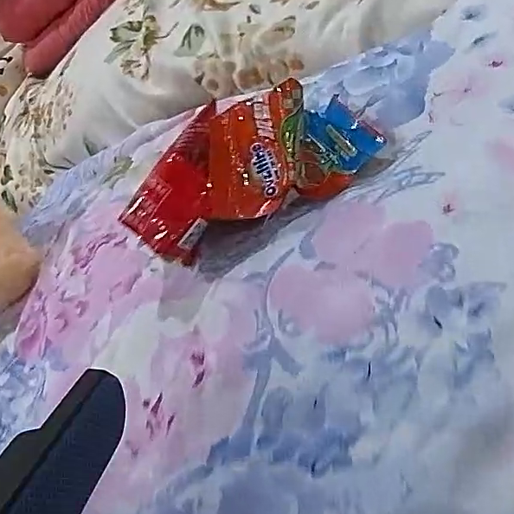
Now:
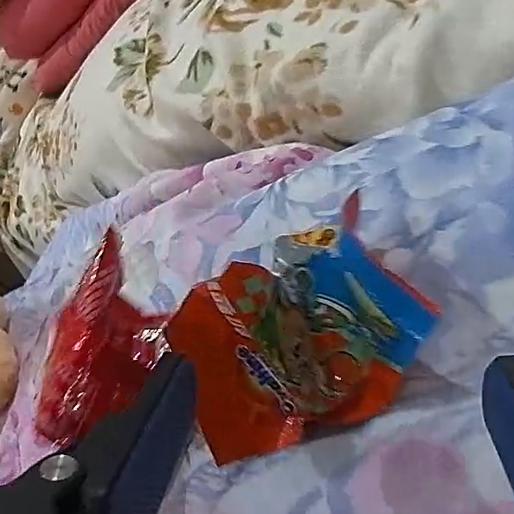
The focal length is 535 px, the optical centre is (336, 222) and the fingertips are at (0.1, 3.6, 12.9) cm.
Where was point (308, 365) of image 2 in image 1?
[288, 166]
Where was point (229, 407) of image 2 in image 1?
[226, 194]
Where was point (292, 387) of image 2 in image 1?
[278, 180]
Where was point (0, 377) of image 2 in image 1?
[28, 262]
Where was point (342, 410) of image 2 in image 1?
[310, 191]
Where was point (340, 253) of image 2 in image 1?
[320, 112]
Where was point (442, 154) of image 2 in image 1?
[372, 71]
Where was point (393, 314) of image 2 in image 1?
[354, 143]
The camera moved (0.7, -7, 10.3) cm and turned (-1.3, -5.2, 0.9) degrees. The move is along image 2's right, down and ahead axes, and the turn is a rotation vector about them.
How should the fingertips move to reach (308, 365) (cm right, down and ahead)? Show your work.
Same point in image 1: (288, 166)
Lens distortion: small
Without the rotation = (288, 166) rotated by (1.3, 5.2, -0.9) degrees = (336, 154)
Parallax in y = 154 − 365 = -211 px
Pixels from centre = 154 − 222 = -68 px
Depth = (focal length × move down − pixels from centre × move ahead) ÷ parallax = (535 × (-7) − (-68) × 10.3) ÷ (-211) = (-3745 − (-700.4)) ÷ (-211) = -3044.6 ÷ (-211) = 14.4 cm
Right of the camera = (x − centre x) × depth ÷ focal length = (308 − 336) × 14.4 ÷ 535 = -0.8 cm
Down from the camera = (y − centre y) × depth ÷ focal length = (365 − 222) × 14.4 ÷ 535 = 3.8 cm
From the fingertips = (right, down, depth) − fingertips = (-0.8, 3.8, 14.4) − (0.1, 3.6, 12.9) = (-0.9, 0.2, 1.5) cm
Between the fingers? maybe
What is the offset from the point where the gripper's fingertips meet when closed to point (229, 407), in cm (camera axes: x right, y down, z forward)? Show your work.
Same point in image 1: (226, 194)
Lens distortion: noticeable, but triangulation still works here
Without the rotation = (226, 194) rotated by (1.3, 5.2, -0.9) degrees = (275, 184)
Parallax in y = 184 − 407 = -223 px
Pixels from centre = 184 − 222 = -38 px
Depth = (focal length × move down − pixels from centre × move ahead) ÷ parallax = (535 × (-7) − (-38) × 10.3) ÷ (-223) = (-3745 − (-391.4)) ÷ (-223) = -3353.6 ÷ (-223) = 15.0 cm
Right of the camera ≈ -3.2 cm
Down from the camera ≈ 5.5 cm
From the fingertips = (right, down, depth) − fingertips = (-3.2, 5.5, 15.0) − (0.1, 3.6, 12.9) = (-3.3, 1.9, 2.1) cm
Between the fingers? no
